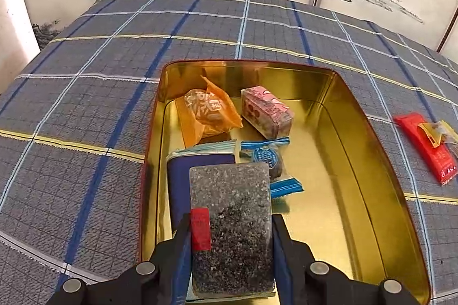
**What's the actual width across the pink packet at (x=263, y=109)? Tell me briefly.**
About 34 mm across.

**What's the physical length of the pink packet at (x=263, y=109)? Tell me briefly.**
Looks like 58 mm.

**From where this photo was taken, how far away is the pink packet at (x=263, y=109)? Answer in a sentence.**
The pink packet at (x=263, y=109) sits about 211 mm away.

